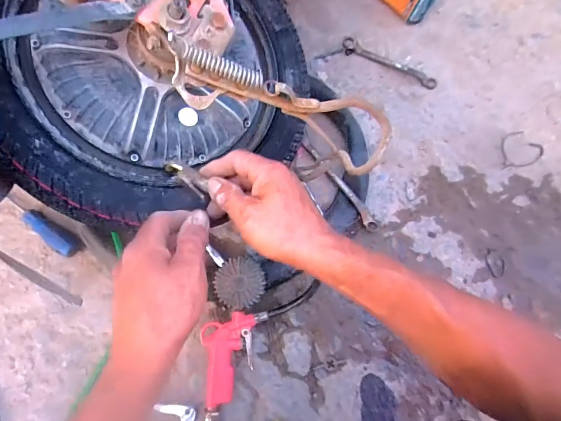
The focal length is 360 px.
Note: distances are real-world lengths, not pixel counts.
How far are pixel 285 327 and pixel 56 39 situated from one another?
440 millimetres

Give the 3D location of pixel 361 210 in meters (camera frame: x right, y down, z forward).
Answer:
(0.125, 0.000, 0.549)

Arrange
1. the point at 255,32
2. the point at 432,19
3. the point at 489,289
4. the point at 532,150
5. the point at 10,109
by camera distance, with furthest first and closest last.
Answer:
1. the point at 432,19
2. the point at 532,150
3. the point at 489,289
4. the point at 255,32
5. the point at 10,109

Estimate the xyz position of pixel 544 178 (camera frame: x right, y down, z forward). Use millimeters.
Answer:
(452, -55, 612)

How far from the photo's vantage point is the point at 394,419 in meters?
0.499

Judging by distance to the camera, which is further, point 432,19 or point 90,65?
point 432,19

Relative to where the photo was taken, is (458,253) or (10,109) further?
(458,253)

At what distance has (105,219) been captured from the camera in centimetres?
33.9

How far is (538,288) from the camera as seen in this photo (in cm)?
55.1

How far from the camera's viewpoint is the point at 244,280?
493 mm

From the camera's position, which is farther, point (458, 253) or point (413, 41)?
point (413, 41)

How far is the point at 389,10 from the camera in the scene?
0.673 meters

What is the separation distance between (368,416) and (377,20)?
66.8 centimetres

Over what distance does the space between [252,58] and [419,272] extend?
392 mm

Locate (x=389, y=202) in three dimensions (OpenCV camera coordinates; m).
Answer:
(0.179, -0.013, 0.585)

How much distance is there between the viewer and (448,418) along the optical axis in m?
0.495

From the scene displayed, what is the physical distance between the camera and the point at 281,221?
29.4 centimetres

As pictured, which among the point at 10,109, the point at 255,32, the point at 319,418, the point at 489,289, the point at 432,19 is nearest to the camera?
the point at 10,109

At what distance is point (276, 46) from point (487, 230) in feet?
1.423

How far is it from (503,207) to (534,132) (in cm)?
15.0

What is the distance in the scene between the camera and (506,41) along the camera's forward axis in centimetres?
67.2

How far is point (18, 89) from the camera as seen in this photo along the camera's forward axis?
0.313 m

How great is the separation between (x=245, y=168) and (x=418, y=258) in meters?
0.357
